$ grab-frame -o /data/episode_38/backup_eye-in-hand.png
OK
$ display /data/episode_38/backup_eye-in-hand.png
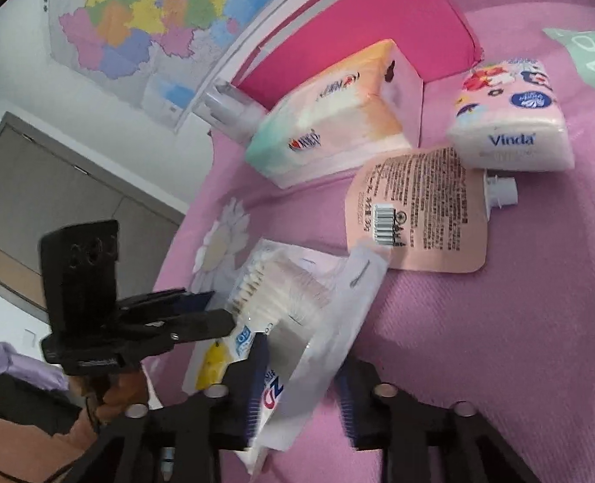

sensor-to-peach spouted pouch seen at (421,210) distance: 112 mm
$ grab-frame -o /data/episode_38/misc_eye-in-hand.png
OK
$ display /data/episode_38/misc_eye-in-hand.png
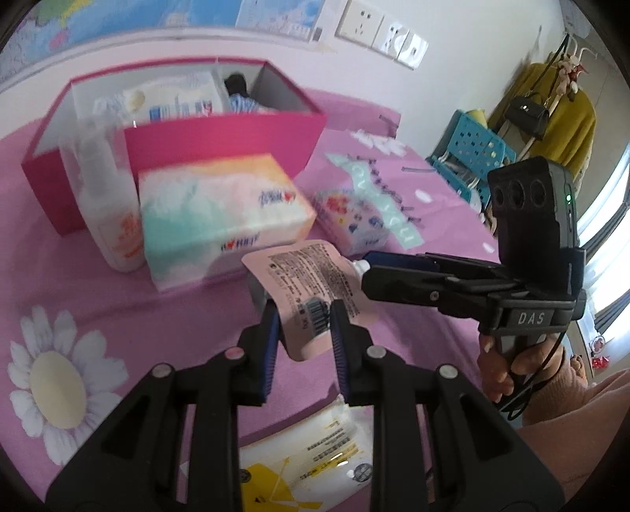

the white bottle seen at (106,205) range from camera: 108 mm
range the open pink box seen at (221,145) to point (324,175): 159 mm
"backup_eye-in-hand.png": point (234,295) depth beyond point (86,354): 64 mm
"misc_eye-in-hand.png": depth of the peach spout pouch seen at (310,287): 136 mm
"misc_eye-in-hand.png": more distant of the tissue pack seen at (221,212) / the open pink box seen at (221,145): The open pink box
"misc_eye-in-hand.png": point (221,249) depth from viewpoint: 153 mm
